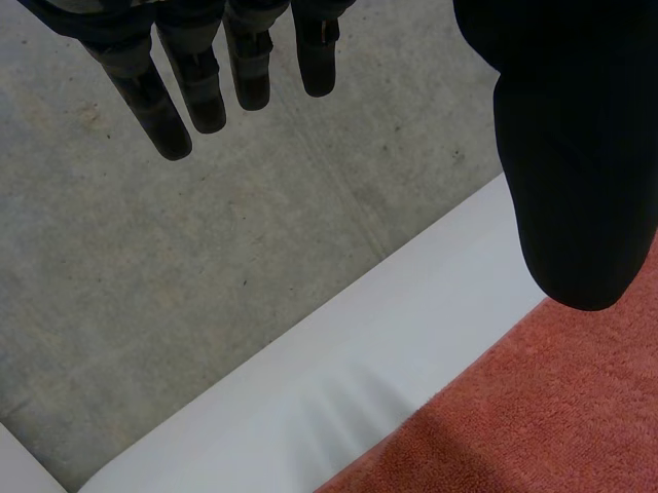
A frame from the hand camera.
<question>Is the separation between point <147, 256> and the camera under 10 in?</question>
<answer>No.</answer>
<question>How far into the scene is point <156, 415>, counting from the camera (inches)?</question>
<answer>22.8 in.</answer>
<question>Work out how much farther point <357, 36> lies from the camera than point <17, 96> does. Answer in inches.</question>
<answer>4.8 in.</answer>
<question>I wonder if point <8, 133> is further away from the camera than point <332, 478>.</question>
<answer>Yes.</answer>
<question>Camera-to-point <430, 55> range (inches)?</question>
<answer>26.1 in.</answer>
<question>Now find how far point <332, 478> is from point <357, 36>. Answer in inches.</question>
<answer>24.0 in.</answer>
